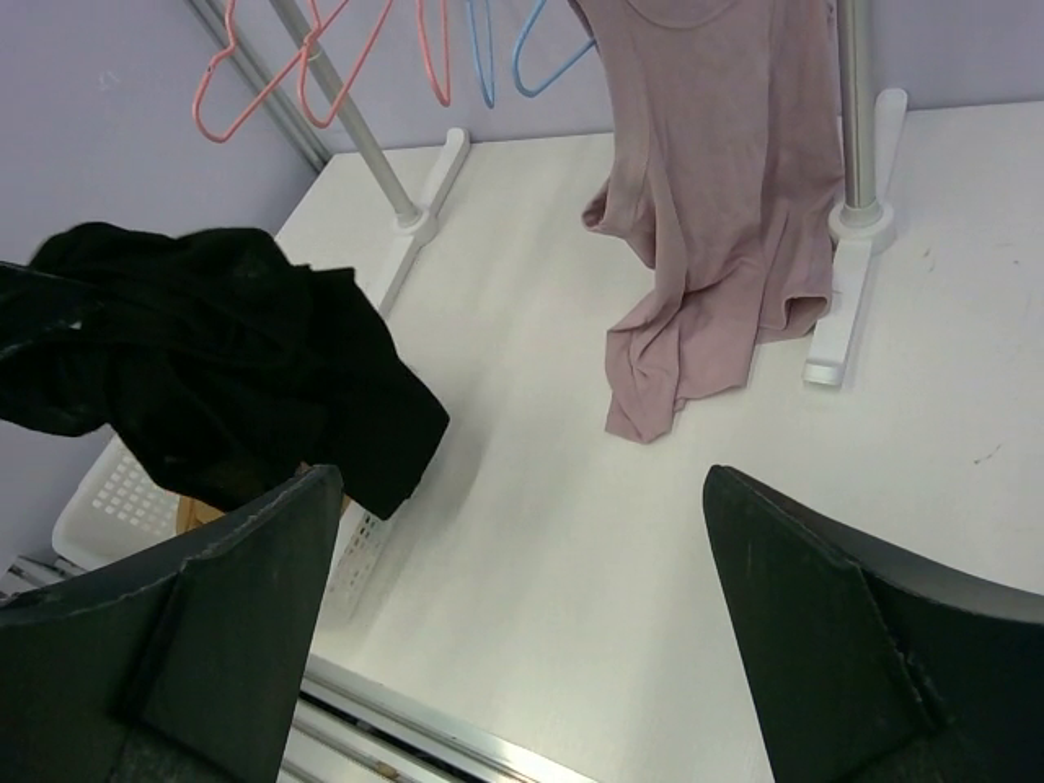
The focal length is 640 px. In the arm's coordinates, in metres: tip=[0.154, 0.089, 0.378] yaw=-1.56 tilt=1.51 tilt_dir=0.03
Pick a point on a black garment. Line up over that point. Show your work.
Black garment: pixel (237, 366)
Where the gripper would land: (723, 728)
Offset right in the picture ≈ -0.214 m
Offset up in the picture ≈ 0.166 m
Picture right, in the arm's axes = (cos(yaw), sin(yaw)) = (cos(-1.56), sin(-1.56)) = (0.011, -1.000)
Picture up, in the arm's axes = (-sin(yaw), cos(yaw)) = (1.000, 0.011)
Move = offset right · picture right + offset up · picture up = -0.214 · (0.011, -1.000) + 0.166 · (1.000, 0.011) = (0.164, 0.216) m
New position = tip + move = (0.154, 0.089) + (0.164, 0.216) = (0.318, 0.305) m
Distance to move = √(0.164² + 0.216²) = 0.271 m
Lined up already (within 0.02 m)? 0.271 ≥ 0.02, so no
